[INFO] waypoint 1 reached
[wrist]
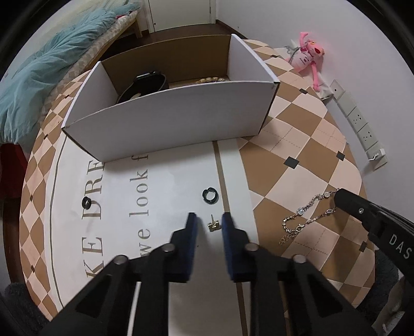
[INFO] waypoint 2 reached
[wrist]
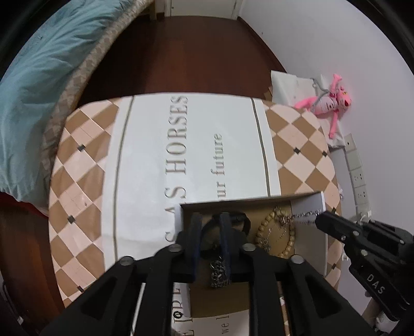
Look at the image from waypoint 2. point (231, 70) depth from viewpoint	93.1 cm
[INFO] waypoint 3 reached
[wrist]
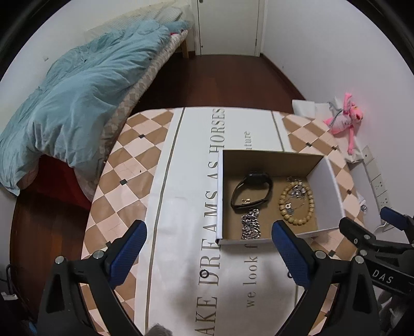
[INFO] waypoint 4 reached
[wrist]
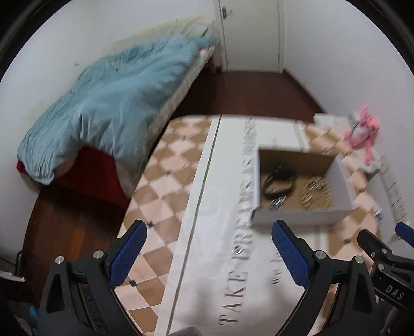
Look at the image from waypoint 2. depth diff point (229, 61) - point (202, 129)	71.7 cm
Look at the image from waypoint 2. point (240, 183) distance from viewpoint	22.9 cm
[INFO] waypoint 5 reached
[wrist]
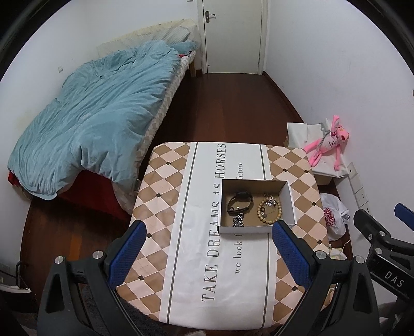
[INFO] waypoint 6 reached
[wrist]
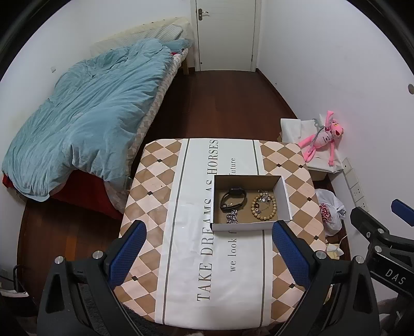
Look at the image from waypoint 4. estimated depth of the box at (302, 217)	20.3 cm
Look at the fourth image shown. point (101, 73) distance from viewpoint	112.4 cm
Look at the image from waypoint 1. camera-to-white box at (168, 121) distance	11.8 cm
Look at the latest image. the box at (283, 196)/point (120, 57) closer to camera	the box at (283, 196)
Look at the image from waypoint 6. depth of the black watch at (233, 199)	41.8 cm
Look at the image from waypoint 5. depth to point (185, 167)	50.3 cm
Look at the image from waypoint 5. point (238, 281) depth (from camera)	30.8 cm
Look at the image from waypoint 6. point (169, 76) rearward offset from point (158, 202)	58.7 cm
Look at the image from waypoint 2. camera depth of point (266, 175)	23.9 cm
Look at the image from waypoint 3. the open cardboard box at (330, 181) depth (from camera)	19.3 cm
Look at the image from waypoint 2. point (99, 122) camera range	22.3 cm
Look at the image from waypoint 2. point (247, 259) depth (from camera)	7.4 cm
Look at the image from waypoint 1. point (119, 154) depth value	14.5 cm
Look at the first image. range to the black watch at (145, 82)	16.8 cm
